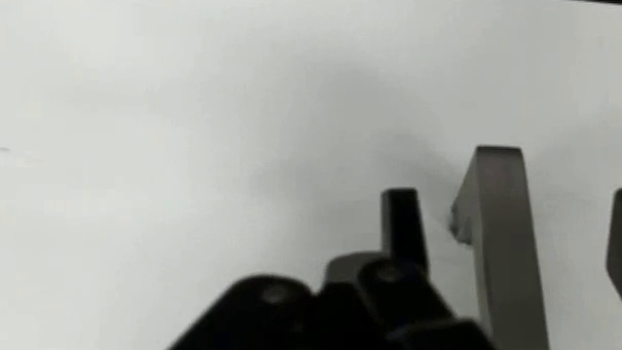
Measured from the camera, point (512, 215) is 176 mm away.
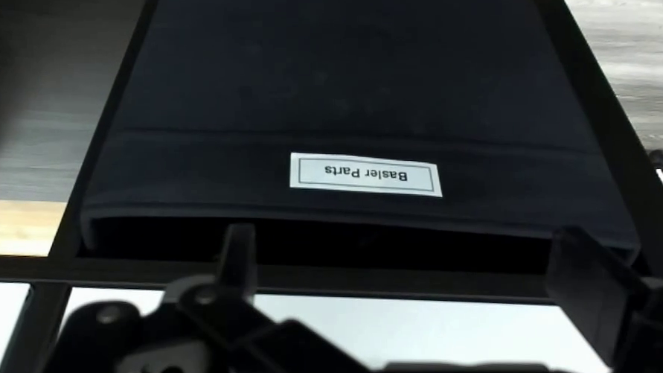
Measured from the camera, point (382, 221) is 307 mm away.
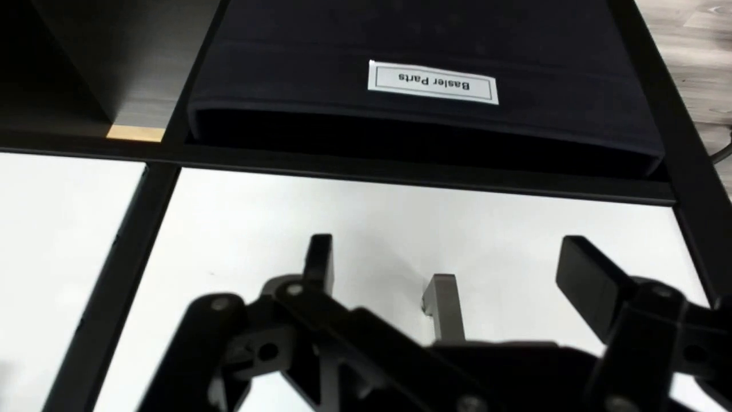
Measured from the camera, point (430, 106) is 276 mm away.
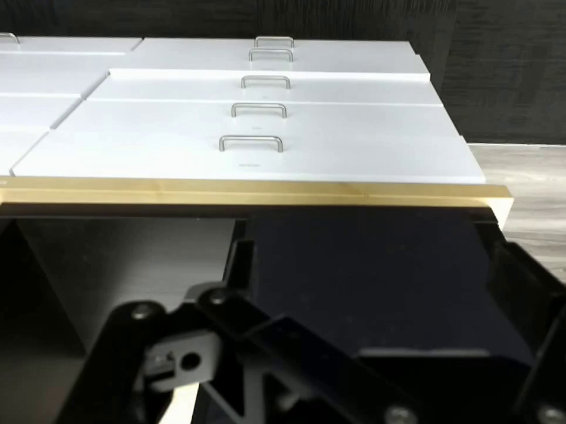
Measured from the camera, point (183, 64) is 1133 mm away.
